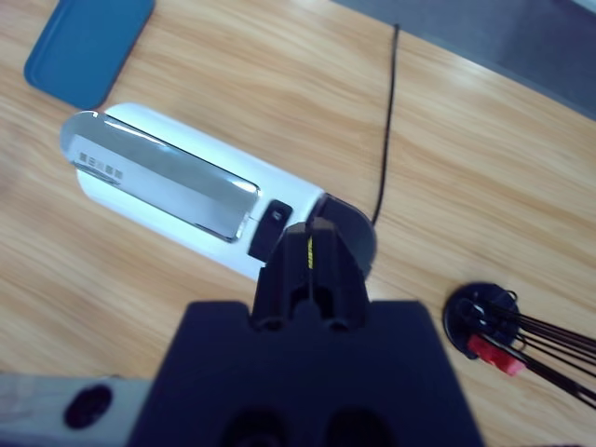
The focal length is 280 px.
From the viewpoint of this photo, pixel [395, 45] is 42.9 cm away.
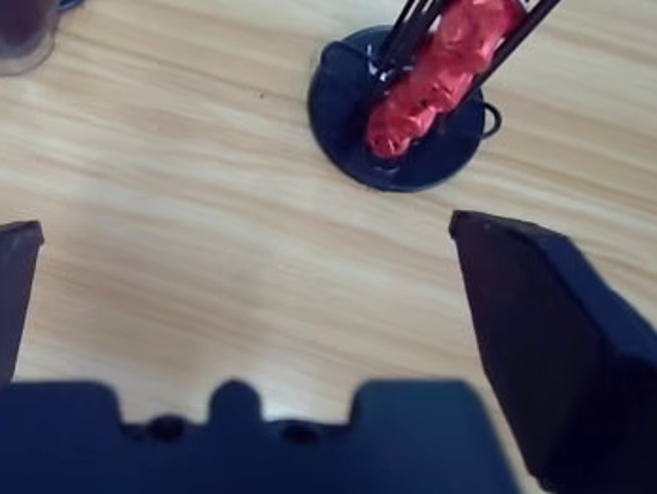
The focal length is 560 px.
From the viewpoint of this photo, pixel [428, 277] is 35.1 cm away.
